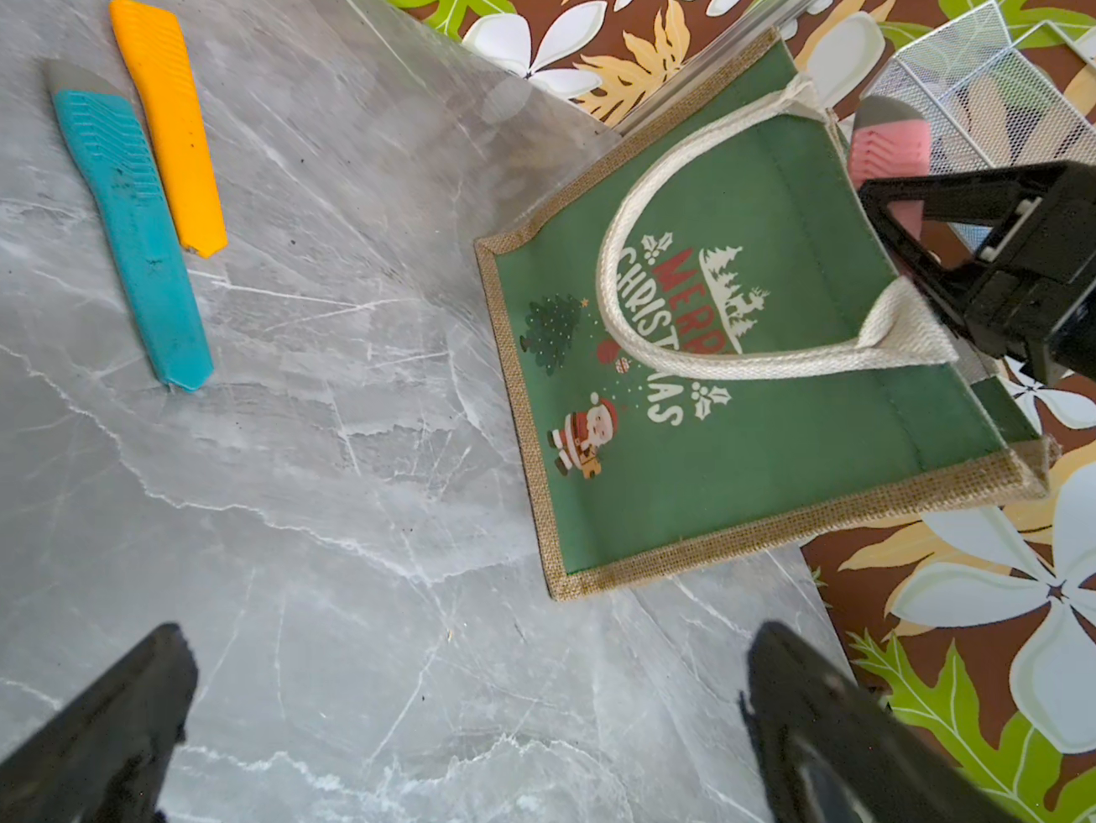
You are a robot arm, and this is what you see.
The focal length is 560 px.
- the ribbed teal plastic art knife near <104, 136> actual length (cm): 16.0
